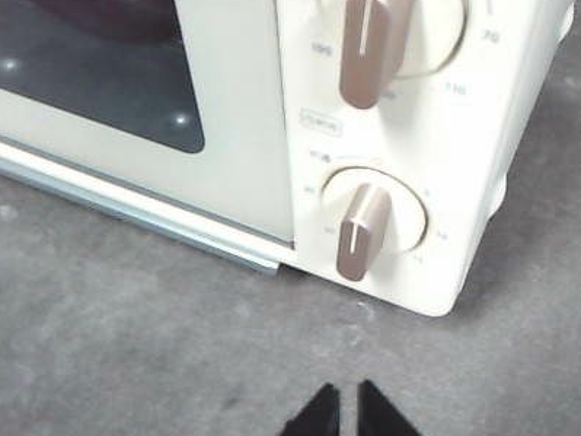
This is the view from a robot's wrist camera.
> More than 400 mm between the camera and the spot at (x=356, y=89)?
no
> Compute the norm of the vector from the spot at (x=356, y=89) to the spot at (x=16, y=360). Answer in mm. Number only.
192
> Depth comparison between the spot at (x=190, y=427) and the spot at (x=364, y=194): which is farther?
spot at (x=190, y=427)
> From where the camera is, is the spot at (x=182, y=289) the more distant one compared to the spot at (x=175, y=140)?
yes
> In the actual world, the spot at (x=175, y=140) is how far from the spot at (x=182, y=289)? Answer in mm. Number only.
78
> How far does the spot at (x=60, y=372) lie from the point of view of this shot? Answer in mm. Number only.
267
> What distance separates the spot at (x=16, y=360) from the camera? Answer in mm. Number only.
272
